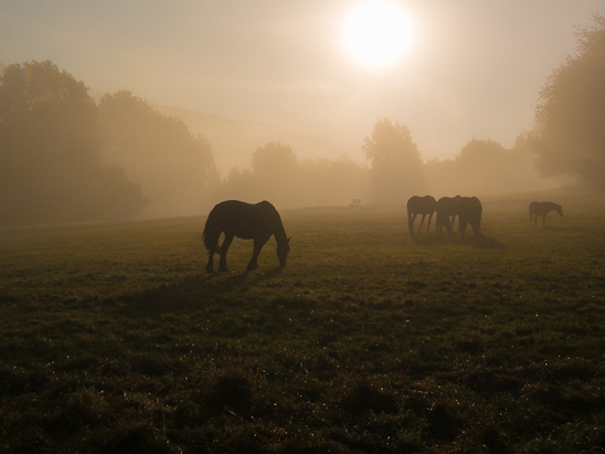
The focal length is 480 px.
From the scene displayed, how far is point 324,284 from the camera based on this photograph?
13.2 meters

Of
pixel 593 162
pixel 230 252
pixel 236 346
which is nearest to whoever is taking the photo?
pixel 236 346

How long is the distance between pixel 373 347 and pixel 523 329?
2.91 m

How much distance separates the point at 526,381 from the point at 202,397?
4.22m

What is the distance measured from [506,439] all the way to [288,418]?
2089 millimetres

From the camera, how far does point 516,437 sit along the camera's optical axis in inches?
207

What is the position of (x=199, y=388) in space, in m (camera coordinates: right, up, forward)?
(-1.29, -1.97, 5.79)

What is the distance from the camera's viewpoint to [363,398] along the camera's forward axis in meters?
5.89

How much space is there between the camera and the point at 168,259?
58.0 feet

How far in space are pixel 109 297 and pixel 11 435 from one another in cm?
664

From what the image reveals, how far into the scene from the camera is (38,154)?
159 feet

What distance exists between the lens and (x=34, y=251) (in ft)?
68.2

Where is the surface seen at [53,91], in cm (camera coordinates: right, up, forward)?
(-2930, 1599, 5169)

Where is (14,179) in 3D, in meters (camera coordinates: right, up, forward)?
(-31.22, 5.11, 47.20)

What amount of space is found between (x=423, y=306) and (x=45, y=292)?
8957 millimetres

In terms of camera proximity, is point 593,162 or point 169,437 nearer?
point 169,437

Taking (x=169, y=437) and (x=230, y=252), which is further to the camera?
(x=230, y=252)

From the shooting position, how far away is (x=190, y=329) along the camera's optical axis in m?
8.62

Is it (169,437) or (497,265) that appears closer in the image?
(169,437)

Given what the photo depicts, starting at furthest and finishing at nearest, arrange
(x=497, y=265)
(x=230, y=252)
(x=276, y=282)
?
(x=230, y=252) > (x=497, y=265) > (x=276, y=282)

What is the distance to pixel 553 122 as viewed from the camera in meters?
53.5

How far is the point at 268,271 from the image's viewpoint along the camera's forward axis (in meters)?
15.4

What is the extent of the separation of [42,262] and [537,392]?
16.1m
